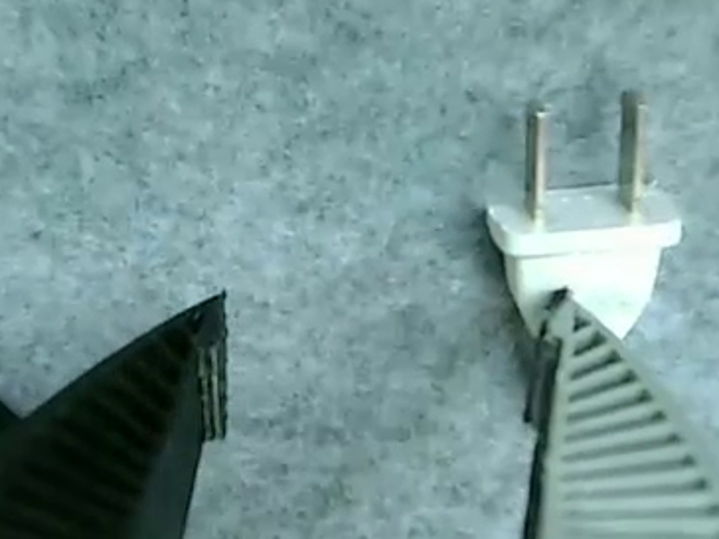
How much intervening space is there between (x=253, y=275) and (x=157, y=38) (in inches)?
1.50

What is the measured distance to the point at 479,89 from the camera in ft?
0.412

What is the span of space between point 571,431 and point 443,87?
50 mm

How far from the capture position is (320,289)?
0.136 m

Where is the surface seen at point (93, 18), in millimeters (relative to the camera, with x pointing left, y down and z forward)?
(36, -34, 117)

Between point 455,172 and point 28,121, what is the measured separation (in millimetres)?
62

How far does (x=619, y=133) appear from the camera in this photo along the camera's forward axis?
5.12 inches

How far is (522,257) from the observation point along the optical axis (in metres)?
0.130

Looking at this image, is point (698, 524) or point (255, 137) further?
point (255, 137)

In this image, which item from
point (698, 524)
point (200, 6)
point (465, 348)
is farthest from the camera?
point (465, 348)

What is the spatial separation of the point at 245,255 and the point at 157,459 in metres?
0.042

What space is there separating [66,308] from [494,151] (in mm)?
69

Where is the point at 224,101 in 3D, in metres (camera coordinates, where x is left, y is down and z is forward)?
(0.019, -0.024, 0.123)

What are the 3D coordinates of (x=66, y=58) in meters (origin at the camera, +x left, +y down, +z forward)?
(0.041, -0.029, 0.119)

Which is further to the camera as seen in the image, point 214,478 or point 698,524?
point 214,478

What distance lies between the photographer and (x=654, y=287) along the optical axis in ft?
0.459

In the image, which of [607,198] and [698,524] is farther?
[607,198]

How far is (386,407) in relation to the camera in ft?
0.477

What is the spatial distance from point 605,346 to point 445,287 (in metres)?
0.027

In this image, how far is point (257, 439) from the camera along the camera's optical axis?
0.146 m

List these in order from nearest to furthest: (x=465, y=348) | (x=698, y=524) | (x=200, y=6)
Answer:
(x=698, y=524)
(x=200, y=6)
(x=465, y=348)

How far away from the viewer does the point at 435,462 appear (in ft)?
0.492

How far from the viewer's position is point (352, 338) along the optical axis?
14.0 cm
